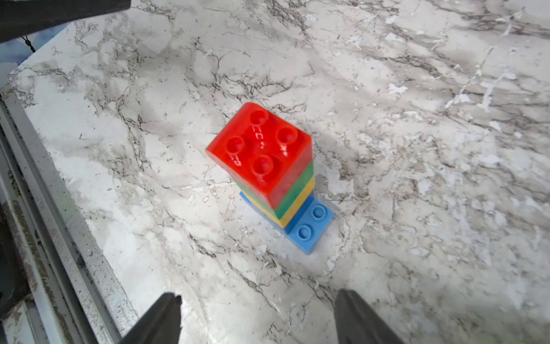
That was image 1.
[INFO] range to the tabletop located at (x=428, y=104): 212 mm
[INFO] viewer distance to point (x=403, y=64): 232 mm
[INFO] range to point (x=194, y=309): 176 mm
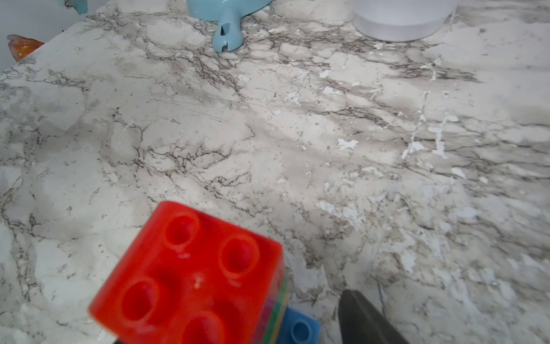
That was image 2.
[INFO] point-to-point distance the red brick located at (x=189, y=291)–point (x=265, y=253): 23 mm
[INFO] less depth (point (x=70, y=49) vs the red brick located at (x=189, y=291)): the red brick located at (x=189, y=291)
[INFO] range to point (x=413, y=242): 153 mm
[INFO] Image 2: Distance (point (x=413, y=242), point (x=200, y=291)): 136 mm
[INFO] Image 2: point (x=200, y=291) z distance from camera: 63 mm
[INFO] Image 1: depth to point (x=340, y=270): 173 mm
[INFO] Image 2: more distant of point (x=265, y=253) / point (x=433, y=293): point (x=433, y=293)
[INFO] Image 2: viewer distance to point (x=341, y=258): 150 mm
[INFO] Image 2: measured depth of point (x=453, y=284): 140 mm
